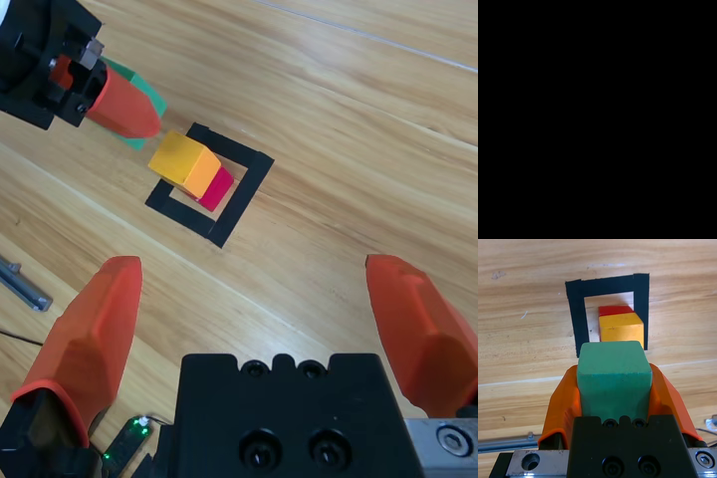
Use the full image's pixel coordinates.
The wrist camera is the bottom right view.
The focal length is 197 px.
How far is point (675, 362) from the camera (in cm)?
29.3
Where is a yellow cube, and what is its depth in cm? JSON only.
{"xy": [622, 327], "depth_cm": 18.2}
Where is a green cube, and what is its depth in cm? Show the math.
Location: (613, 376)
Edges: (577, 382), (652, 380)
Apparent size = √((652 - 577)² + (382 - 380)²) = 75 px
Real size ≈ 4.0 cm
Distance = focal length · real size / apparent size = 197 · 4.0 / 75 = 10.5 cm
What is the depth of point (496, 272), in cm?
22.6
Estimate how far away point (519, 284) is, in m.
0.234
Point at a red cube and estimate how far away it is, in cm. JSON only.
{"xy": [615, 310], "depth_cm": 23.4}
